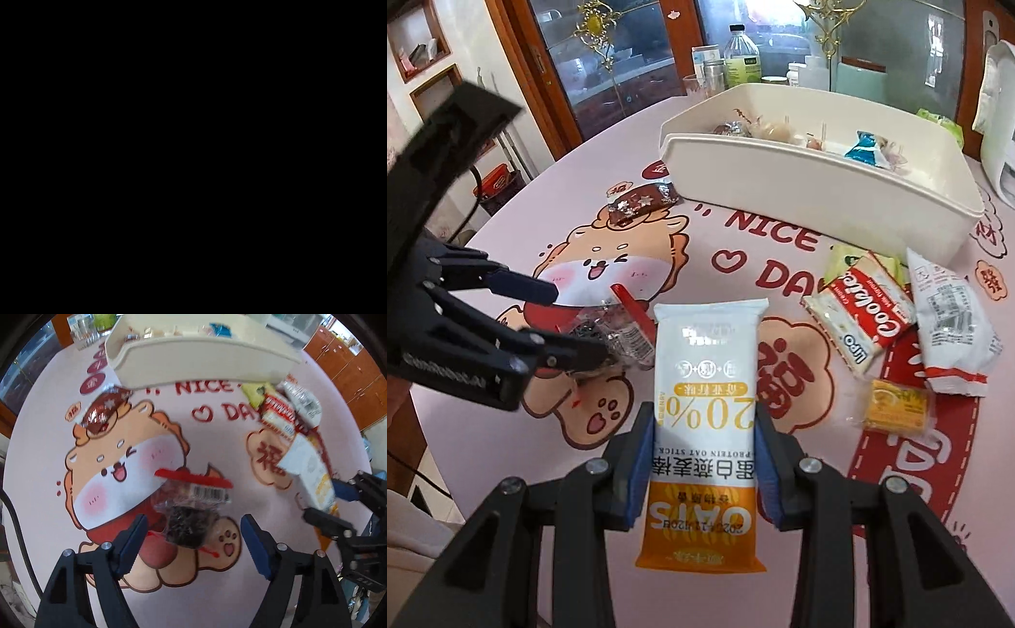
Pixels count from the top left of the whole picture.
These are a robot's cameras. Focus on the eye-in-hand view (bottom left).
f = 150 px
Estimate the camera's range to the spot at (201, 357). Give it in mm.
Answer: 149 mm
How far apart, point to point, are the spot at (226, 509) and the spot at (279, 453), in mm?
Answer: 114 mm
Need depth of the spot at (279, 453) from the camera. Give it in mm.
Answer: 186 mm
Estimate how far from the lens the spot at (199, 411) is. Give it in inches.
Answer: 7.3 in
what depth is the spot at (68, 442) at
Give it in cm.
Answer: 15.7 cm
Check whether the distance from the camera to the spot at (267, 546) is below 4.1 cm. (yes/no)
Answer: no
